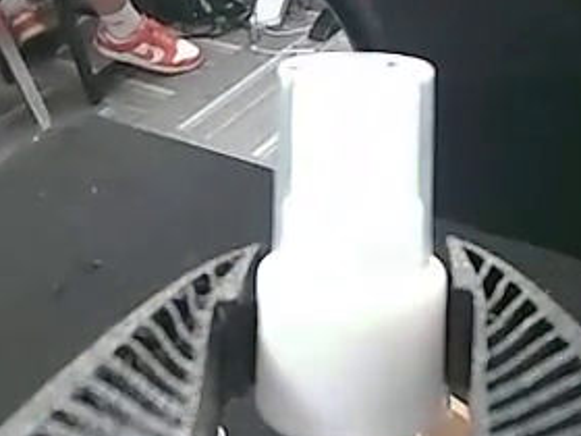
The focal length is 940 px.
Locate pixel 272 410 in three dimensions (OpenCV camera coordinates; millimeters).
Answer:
(-2, 25, 129)

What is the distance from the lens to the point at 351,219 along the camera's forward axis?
12.0 cm

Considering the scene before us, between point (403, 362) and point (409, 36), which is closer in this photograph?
point (403, 362)

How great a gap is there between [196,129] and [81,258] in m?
1.356

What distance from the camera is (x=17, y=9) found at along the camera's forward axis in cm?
215.8

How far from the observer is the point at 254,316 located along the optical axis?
0.418ft

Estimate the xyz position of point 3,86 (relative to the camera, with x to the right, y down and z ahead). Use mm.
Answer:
(-673, -312, 2254)

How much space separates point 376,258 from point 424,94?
0.022 metres

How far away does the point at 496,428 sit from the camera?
0.316 feet

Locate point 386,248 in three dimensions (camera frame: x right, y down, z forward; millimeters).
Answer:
(12, 4, 121)

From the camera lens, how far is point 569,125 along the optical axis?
66.6cm

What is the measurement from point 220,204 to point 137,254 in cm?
6.2

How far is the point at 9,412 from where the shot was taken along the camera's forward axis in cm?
54.5

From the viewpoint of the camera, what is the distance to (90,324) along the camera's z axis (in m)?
0.580

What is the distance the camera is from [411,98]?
12.0cm

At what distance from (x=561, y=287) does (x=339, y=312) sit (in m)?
0.429

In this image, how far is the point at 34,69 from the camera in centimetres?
229.2

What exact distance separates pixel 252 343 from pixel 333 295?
1.5 cm

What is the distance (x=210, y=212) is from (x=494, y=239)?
190mm
